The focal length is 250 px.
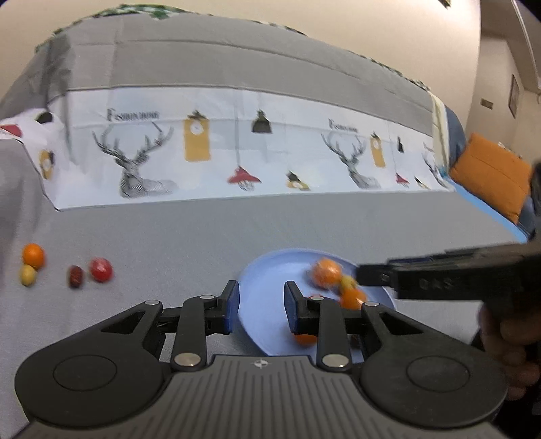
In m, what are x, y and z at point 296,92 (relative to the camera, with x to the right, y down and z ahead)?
(0.094, -0.384, 0.648)

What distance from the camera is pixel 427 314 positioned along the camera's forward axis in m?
0.30

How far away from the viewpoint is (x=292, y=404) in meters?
0.04

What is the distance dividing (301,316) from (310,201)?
1.594 ft

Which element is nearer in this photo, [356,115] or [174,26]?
[174,26]

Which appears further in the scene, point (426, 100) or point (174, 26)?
point (426, 100)

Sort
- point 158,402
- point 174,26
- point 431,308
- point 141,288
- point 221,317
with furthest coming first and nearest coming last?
point 174,26 > point 431,308 > point 141,288 > point 221,317 > point 158,402

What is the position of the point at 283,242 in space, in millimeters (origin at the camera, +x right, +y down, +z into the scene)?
(33, 27, 416)

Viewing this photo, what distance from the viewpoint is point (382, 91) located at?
79.7 cm

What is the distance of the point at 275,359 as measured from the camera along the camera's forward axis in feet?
0.20

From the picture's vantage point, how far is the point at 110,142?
1.559 ft

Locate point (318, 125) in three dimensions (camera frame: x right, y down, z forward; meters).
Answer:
(0.164, -0.301, 0.695)

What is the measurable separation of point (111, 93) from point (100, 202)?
268 mm

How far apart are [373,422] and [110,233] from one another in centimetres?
41.2

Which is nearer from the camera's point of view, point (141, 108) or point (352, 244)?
point (352, 244)

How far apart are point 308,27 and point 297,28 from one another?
0.05m

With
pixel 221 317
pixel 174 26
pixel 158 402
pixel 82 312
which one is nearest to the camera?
pixel 158 402

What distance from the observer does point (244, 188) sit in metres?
0.56

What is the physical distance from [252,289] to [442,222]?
648 millimetres

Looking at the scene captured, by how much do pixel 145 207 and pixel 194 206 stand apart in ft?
0.31

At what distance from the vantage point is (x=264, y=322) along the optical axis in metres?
0.27

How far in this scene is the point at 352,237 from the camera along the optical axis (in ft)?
1.52

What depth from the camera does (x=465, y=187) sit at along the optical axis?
1083 millimetres
